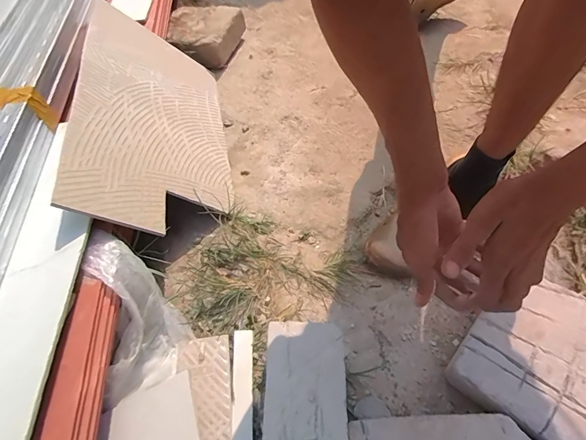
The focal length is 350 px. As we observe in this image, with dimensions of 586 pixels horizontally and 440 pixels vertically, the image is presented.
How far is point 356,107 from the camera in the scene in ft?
2.733

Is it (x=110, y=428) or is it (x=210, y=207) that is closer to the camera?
(x=110, y=428)

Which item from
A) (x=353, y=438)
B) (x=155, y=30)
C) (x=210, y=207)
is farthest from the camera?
(x=155, y=30)

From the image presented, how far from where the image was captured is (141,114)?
666 millimetres

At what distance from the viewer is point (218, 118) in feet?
2.816

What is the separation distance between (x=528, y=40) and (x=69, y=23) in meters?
0.863

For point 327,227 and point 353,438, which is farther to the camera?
point 327,227

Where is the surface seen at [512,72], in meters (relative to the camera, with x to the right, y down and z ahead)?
(0.287, -0.192, 0.450)

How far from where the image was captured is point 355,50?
1.039 ft

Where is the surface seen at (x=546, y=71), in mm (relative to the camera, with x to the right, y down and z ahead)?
(311, -181, 423)

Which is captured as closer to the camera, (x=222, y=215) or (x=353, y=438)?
(x=353, y=438)

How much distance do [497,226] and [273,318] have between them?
380 millimetres

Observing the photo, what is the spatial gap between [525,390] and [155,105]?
2.564ft

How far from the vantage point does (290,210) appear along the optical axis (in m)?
0.715

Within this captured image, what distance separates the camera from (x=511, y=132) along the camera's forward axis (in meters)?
0.492

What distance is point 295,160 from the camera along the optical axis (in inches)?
30.87

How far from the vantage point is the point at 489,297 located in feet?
1.191

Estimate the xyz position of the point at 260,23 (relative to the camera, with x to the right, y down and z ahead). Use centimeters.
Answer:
(-10.7, -63.7, 112.3)

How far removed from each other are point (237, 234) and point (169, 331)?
213 millimetres

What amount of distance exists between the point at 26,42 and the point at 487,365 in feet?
3.255

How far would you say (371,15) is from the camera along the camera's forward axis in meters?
0.309

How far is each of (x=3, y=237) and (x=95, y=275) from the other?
13.2cm

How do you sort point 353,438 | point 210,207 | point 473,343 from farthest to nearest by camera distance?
point 210,207 → point 473,343 → point 353,438
